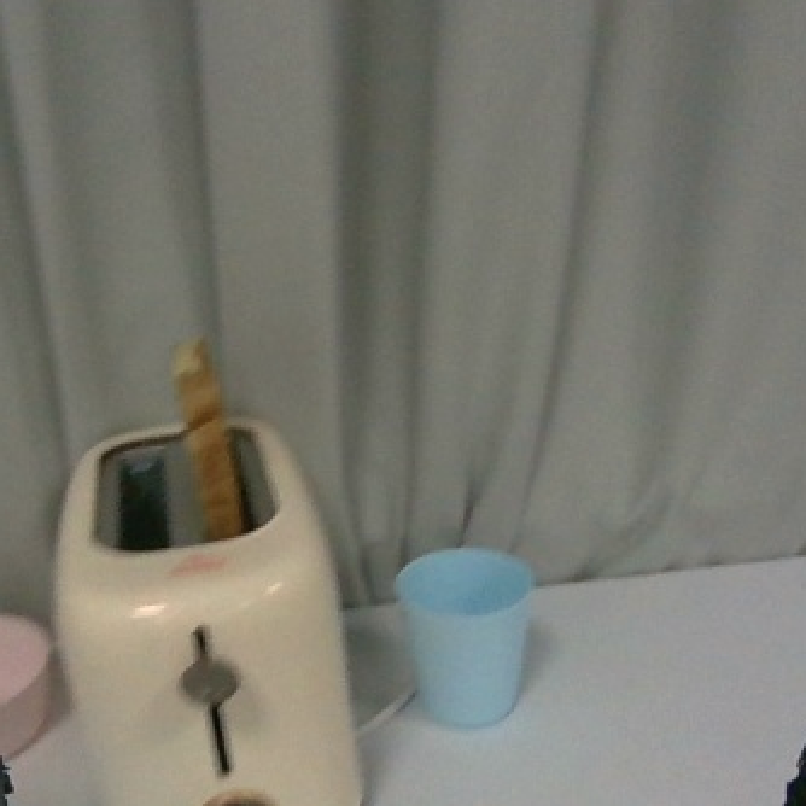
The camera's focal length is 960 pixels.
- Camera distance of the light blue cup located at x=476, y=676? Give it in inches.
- 20.9 in
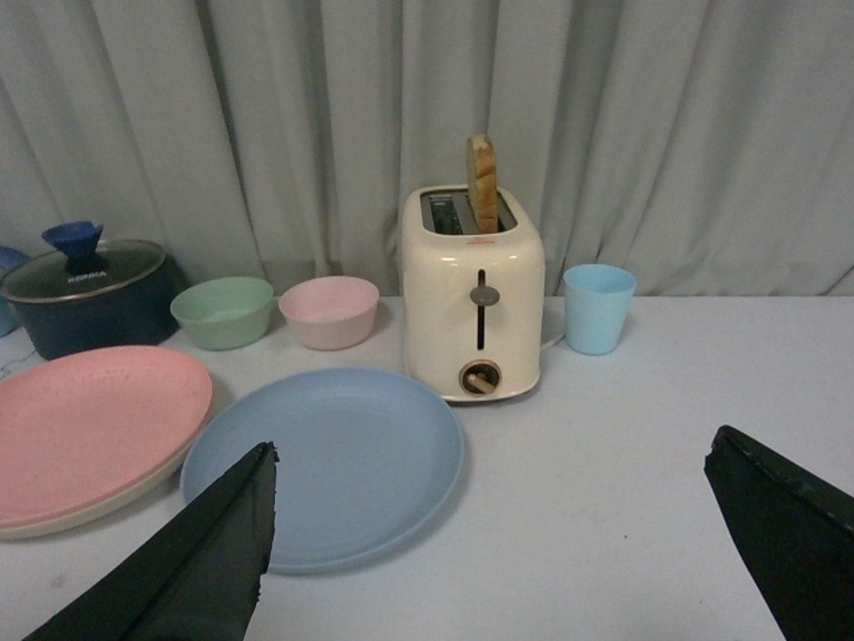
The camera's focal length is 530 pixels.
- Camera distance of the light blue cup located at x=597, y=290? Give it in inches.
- 24.0 in
